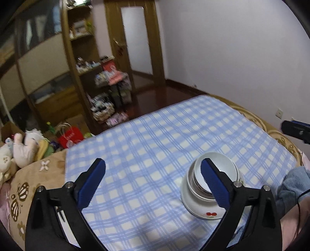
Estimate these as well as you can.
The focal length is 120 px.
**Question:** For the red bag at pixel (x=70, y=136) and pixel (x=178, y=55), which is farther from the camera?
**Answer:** Pixel (x=178, y=55).

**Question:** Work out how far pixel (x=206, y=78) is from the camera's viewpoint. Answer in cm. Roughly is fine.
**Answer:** 148 cm.

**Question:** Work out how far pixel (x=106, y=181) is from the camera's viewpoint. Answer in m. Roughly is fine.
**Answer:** 0.35 m.

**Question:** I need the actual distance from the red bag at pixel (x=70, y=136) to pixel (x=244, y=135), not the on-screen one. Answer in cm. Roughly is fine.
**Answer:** 122 cm.

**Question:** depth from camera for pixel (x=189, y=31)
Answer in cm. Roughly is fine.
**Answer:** 126 cm.

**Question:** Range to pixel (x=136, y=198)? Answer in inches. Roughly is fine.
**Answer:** 12 in.

